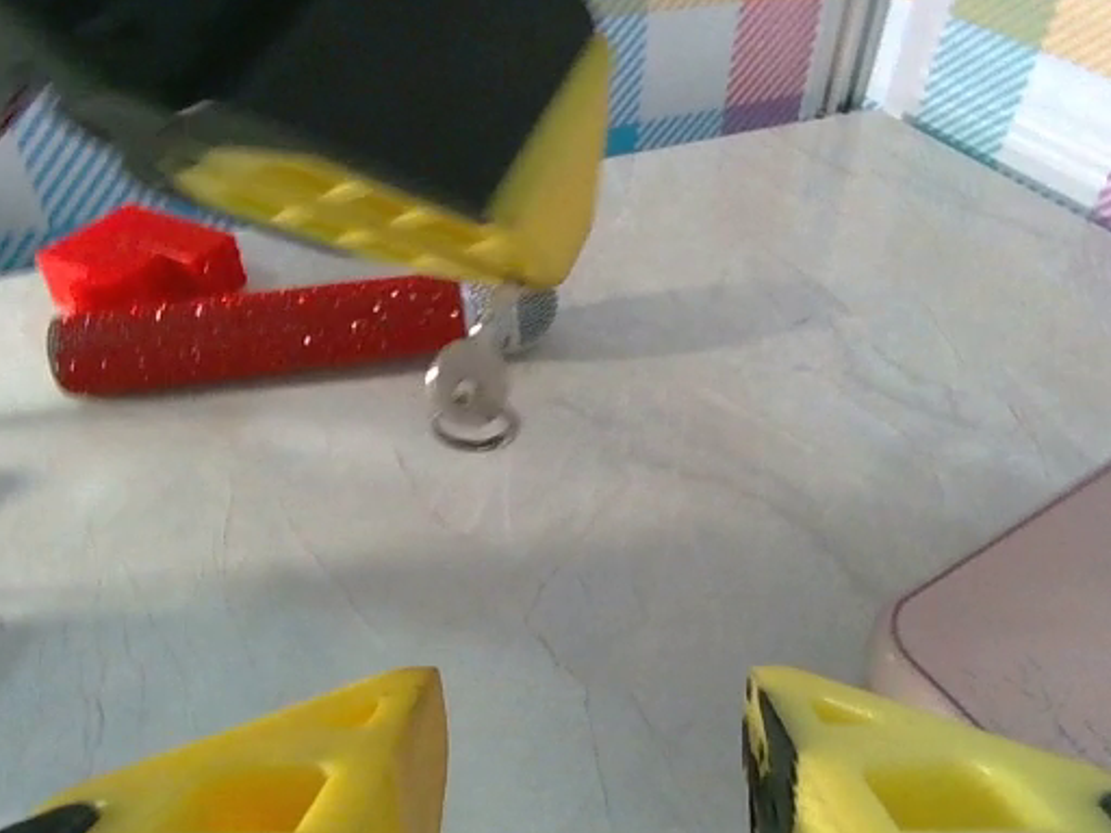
distance camera the red block at pixel (135,259)
Answer:
43 cm
The red rod at pixel (254,335) length?
Answer:
18 cm
The red rod at pixel (254,335) less wide than 10 cm? (yes/no)
Answer:
Yes
